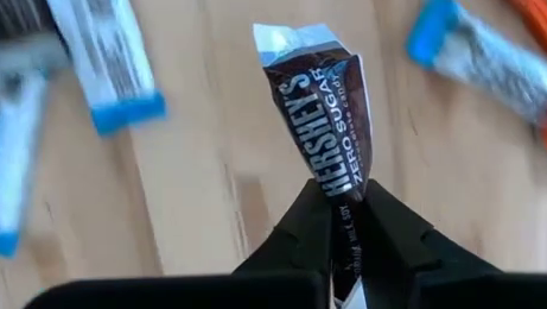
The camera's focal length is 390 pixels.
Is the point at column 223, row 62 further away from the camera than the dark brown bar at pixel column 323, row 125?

Yes.

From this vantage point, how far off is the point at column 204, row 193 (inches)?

7.8 in.

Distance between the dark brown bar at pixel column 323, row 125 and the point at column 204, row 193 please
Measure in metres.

0.124 m.

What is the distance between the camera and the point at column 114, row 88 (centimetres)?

16.8 cm.

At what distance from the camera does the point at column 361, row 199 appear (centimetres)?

8.9 cm.

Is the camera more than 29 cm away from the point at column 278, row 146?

No.

